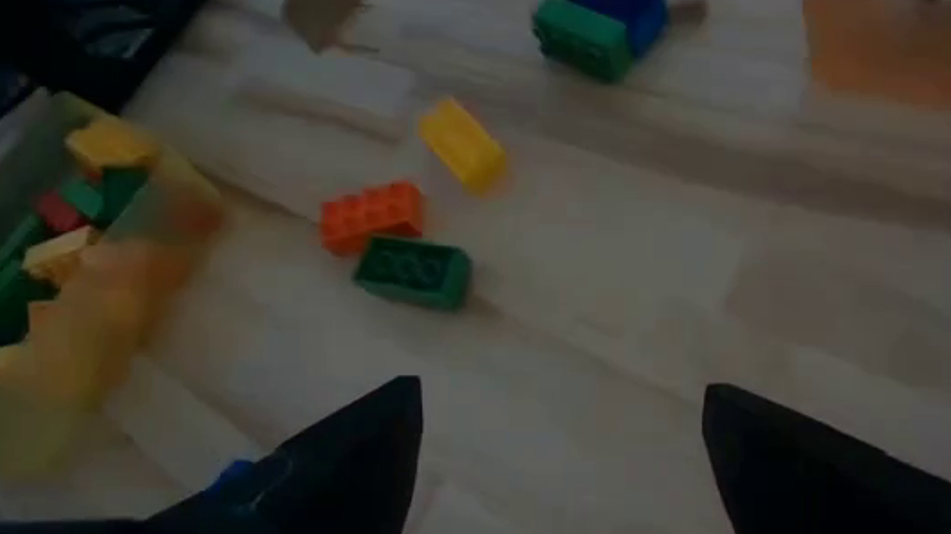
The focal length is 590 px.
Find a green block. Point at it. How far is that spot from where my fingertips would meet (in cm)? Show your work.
Where the fingertips would meet: at (571, 399), depth: about 10.9 cm
Green block: at (414, 271), depth: about 33.4 cm
Forward = object depth - fingertip depth = 33.4 - 10.9 = 22.5 cm
Right of the fingertips: about -6.7 cm
Down from the fingertips: about -3.4 cm
Total distance = sqrt(forward^2 + right^2 + down^2) = sqrt(22.5^2 + (-6.7)^2 + (-3.4)^2) = 23.7 cm
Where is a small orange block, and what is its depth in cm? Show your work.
Pixel: (383, 211)
Edges: (319, 234), (421, 204)
Size in the image = sqrt((421 - 319)^2 + (234 - 204)^2) = 106 px
Actual size: about 6.7 cm
Distance from the camera = focal length * actual size / size in the image = 590 * 6.7 / 106 = 37.3 cm
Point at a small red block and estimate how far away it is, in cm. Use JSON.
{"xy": [58, 213], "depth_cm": 46.3}
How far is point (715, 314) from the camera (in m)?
0.289
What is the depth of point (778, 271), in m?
0.287
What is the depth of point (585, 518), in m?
0.273
